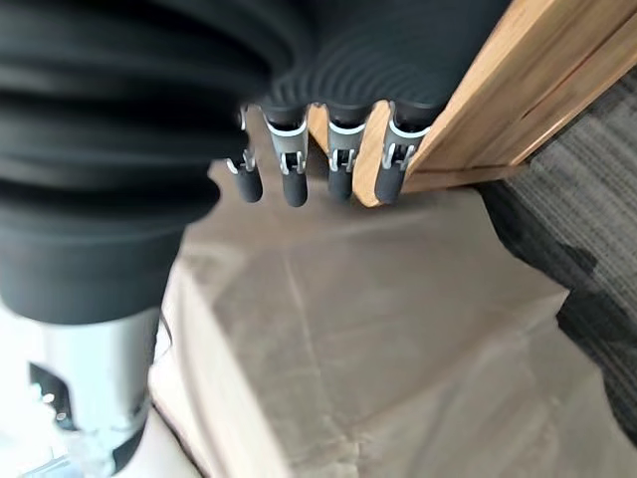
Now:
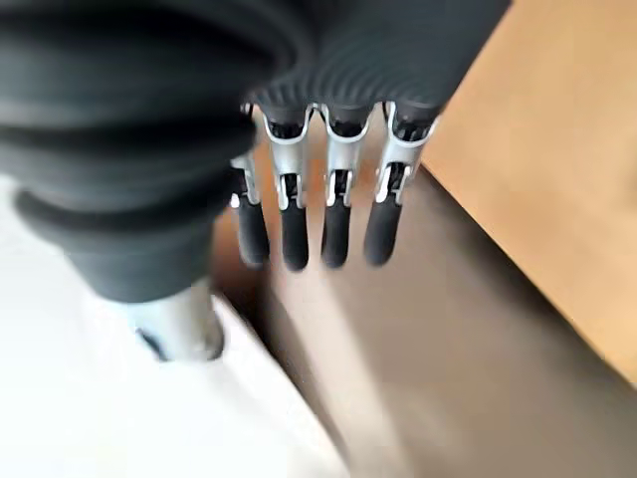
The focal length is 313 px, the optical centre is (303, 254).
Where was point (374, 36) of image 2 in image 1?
on the gripper
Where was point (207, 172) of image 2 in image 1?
on the gripper
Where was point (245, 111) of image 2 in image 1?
on the gripper
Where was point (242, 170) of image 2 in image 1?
on the gripper
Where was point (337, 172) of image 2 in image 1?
on the gripper
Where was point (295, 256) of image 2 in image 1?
moved
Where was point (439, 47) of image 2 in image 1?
on the gripper
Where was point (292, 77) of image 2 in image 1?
on the gripper
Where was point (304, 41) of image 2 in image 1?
on the gripper
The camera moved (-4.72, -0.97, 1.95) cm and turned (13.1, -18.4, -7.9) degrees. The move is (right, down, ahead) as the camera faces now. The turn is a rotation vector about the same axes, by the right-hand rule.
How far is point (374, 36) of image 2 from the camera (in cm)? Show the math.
In image 1: it moves with the camera, so can't triangulate
Depth ≈ 5.9 cm
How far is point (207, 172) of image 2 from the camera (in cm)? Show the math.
In image 1: it moves with the camera, so can't triangulate
Depth ≈ 6.4 cm
